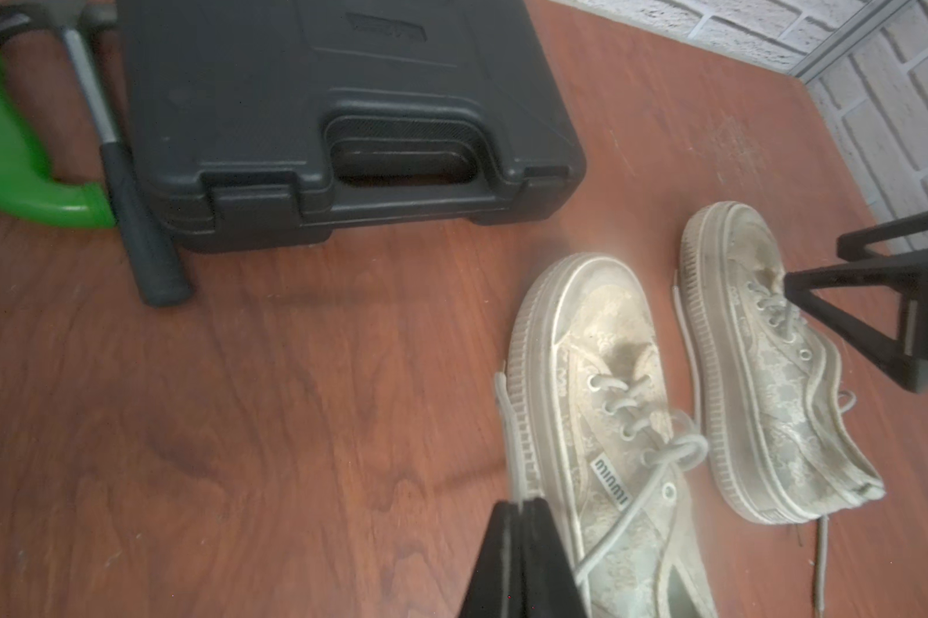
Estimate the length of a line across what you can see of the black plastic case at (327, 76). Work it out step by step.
Physical span ~ 22.6 cm
Edge pixels: (129, 95), (543, 56)
Span in the image = sqrt((543 - 129)**2 + (95 - 56)**2) = 416 px
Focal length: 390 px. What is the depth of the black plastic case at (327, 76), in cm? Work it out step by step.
Depth = focal length * physical span / span in the image = 390 * 22.6 / 416 = 21.2 cm
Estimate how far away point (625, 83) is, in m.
0.432
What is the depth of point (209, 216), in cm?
17.4
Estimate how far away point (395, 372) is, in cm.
22.8
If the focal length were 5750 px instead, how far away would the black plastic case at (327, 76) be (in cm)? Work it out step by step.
Depth = focal length * physical span / span in the image = 5750 * 22.6 / 416 = 312.4 cm
